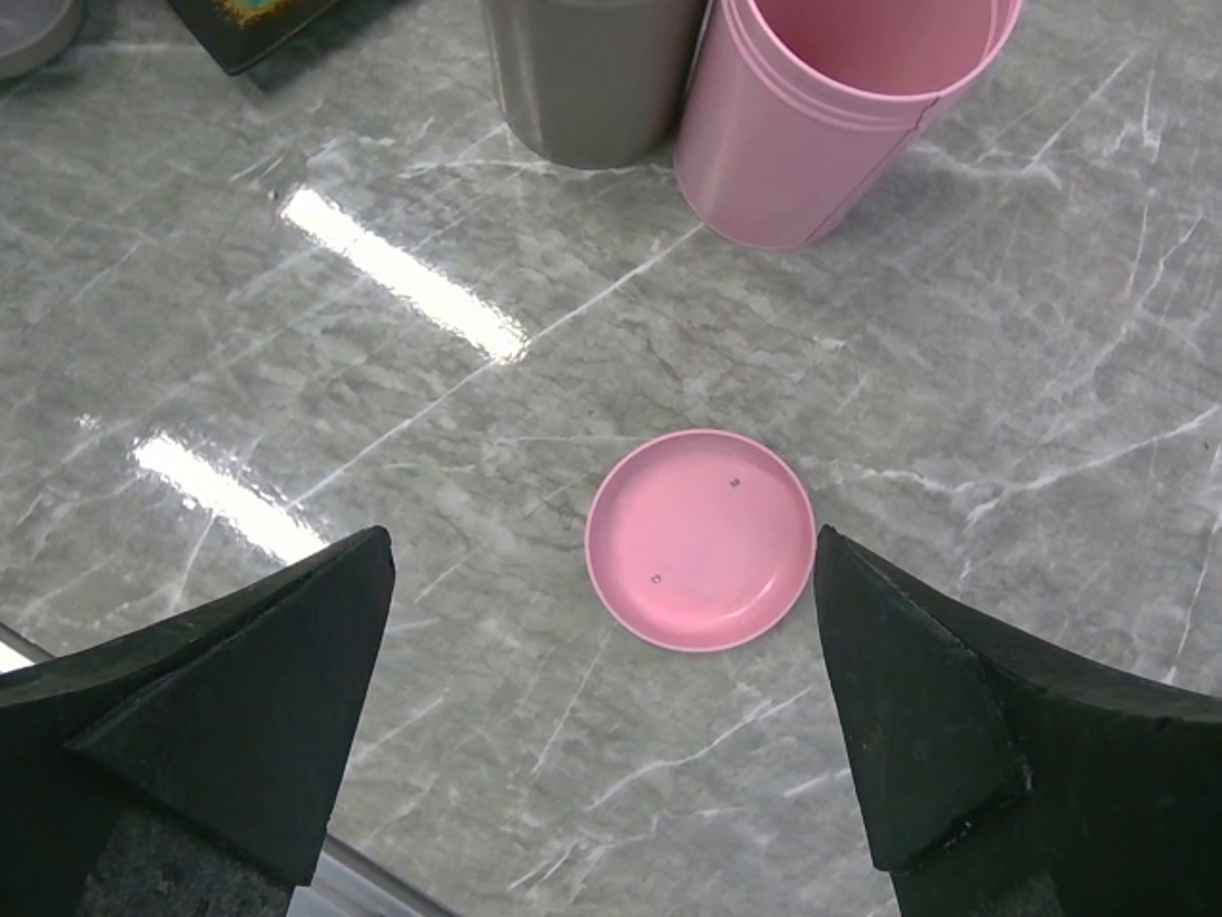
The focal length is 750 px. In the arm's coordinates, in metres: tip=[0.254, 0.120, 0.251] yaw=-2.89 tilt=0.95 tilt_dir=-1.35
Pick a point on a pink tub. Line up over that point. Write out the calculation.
Pink tub: at (841, 106)
Where the gripper would land: (596, 524)
Offset right in the picture ~ 0.085 m
Offset up in the picture ~ 0.150 m
Picture right, in the arm's axes = (cos(yaw), sin(yaw)) = (cos(-2.89), sin(-2.89)) = (-0.969, -0.249)
Picture up, in the arm's axes = (-sin(yaw), cos(yaw)) = (0.249, -0.969)
Move = offset right * picture right + offset up * picture up = 0.085 * (-0.969, -0.249) + 0.150 * (0.249, -0.969) = (-0.045, -0.167) m
Target = tip + move = (0.254, 0.120) + (-0.045, -0.167) = (0.209, -0.047) m
Length of the move = sqrt((-0.045)**2 + (-0.167)**2) = 0.173 m
Lined up before moving (within 0.02 m)? 0.173 >= 0.02, so no
